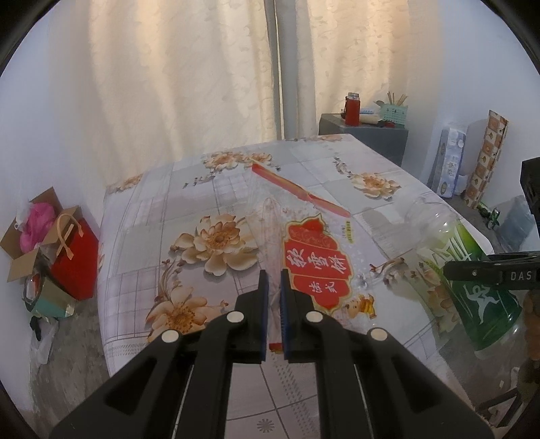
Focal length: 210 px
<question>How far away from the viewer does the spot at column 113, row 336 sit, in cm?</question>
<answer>Approximately 17.1 centimetres.</answer>
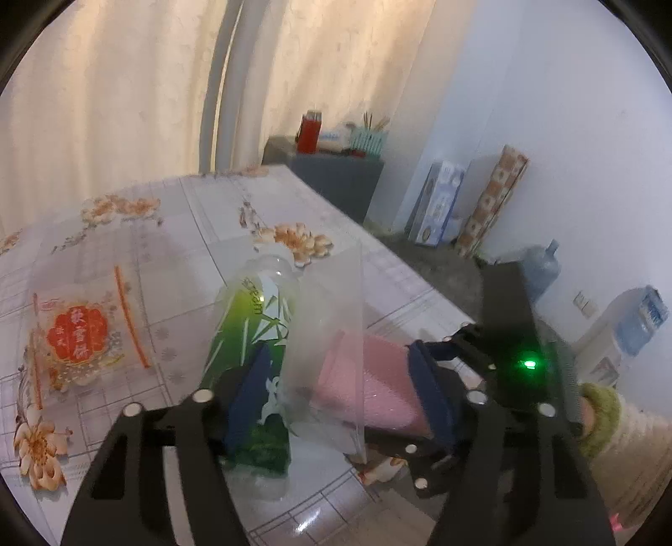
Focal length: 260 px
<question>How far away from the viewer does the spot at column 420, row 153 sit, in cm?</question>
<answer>Approximately 118.1 centimetres.</answer>
